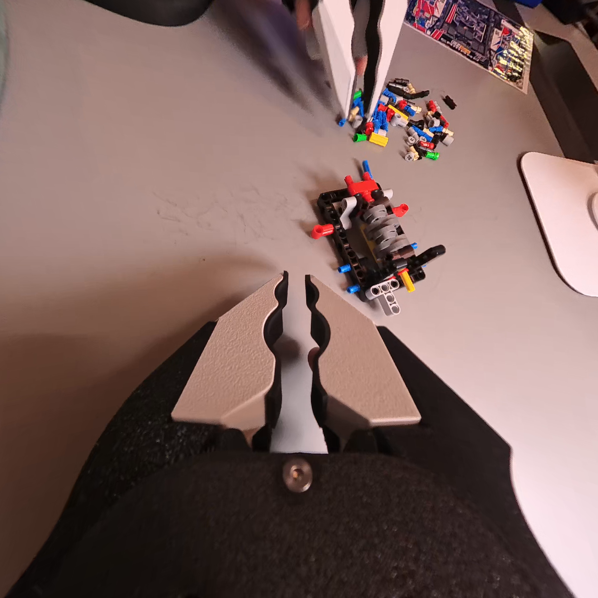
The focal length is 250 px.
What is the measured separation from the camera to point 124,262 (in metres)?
0.155

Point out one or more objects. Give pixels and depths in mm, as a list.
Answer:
- printed instruction booklet (469, 32): 340 mm

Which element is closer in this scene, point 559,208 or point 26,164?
point 26,164

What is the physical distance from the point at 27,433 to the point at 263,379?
0.136 metres

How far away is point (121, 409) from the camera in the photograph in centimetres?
6.8

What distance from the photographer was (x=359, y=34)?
7.80 inches

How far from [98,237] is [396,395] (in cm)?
18.7

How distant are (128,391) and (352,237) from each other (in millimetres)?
176

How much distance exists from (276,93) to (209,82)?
2.26 inches

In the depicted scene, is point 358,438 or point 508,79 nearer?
point 358,438

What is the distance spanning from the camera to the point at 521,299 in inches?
8.46

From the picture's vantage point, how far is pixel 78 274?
14.7 cm

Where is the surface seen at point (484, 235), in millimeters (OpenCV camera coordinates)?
(169, -58, 229)

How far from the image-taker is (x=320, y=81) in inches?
9.67

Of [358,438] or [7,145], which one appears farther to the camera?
[7,145]

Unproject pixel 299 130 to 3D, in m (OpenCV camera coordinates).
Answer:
(0.001, -0.147, 0.220)

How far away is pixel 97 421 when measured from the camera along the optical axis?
0.420 feet

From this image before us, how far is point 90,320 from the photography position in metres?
0.141
